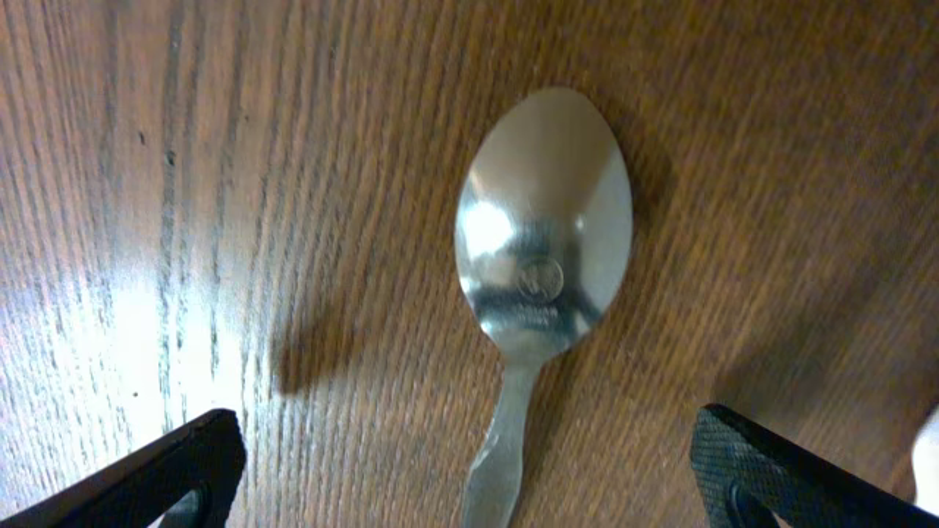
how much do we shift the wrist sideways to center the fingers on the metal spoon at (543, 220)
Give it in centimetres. 1.3 cm right.
